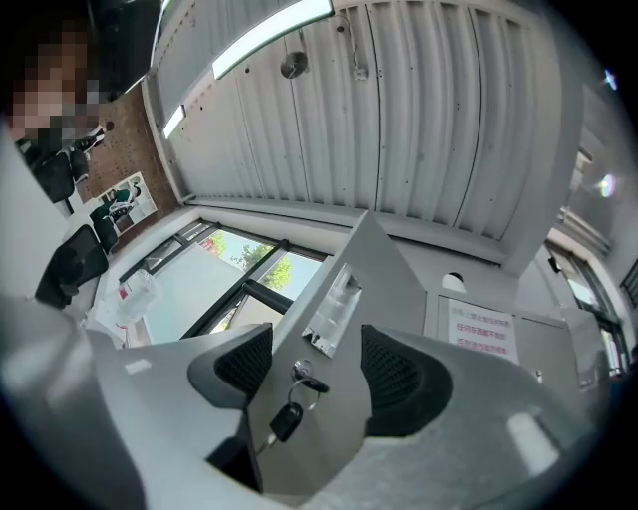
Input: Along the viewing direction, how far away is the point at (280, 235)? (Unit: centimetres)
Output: 180.1 cm
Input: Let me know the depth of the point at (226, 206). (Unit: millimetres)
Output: 2272 mm
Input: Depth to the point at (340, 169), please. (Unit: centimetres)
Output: 127.7 cm
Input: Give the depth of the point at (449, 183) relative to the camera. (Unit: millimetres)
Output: 878 mm
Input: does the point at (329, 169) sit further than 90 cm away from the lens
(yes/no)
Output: yes
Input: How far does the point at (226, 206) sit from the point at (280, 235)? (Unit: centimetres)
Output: 128.7 cm
